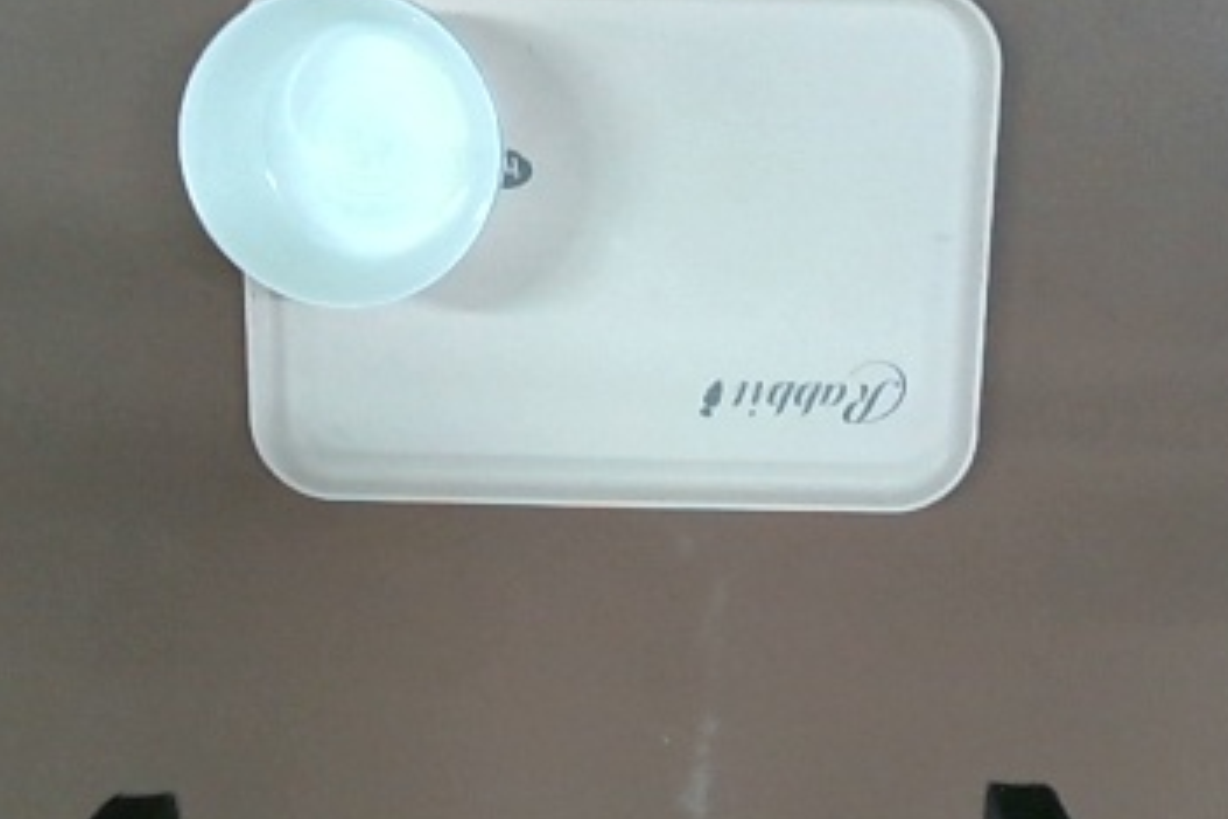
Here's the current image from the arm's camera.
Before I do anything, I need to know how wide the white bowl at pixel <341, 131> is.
0.120 metres
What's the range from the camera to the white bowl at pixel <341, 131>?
0.539 metres
